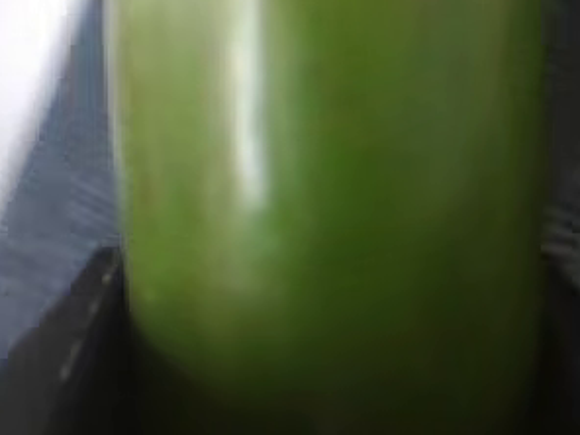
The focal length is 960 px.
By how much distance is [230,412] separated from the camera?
9.0cm

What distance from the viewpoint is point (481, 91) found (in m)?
0.080

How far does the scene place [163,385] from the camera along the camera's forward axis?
95mm

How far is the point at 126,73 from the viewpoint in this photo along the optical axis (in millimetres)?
89

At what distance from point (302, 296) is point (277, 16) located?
0.079ft

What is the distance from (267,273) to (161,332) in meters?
0.015

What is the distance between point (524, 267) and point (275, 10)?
3.4cm

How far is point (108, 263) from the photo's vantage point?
0.111 metres

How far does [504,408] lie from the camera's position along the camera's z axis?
93 millimetres

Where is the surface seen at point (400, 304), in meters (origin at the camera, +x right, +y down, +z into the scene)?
(0.010, 0.007, 0.083)

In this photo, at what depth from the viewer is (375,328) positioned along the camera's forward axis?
8.4 centimetres

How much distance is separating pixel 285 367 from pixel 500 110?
29mm

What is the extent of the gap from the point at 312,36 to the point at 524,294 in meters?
0.033

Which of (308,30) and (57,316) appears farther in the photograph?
(57,316)

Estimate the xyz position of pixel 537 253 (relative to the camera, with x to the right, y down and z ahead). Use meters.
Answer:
(0.024, 0.003, 0.092)

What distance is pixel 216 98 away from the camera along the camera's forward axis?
0.266ft

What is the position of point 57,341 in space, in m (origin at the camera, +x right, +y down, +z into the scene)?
(-0.022, 0.012, 0.094)

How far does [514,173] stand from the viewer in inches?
3.35
